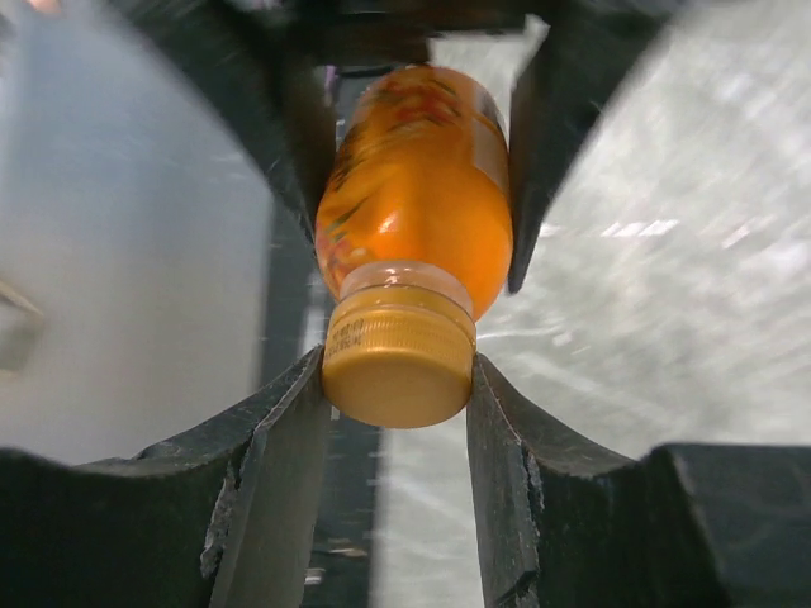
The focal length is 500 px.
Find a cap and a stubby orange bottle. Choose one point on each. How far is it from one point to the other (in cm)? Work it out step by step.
Cap: pixel (401, 341), depth ≈ 11.7 cm
Stubby orange bottle: pixel (415, 227), depth ≈ 13.3 cm
Offset in the image plane ≈ 2.9 cm
Depth offset = 13.3 - 11.7 = 1.6 cm
Total distance = sqrt(offset in the image plane^2 + depth offset^2) = sqrt(2.9^2 + 1.6^2) = 3.3 cm
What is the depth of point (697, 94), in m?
0.382
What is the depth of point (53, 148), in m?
0.537
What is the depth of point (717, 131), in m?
0.373
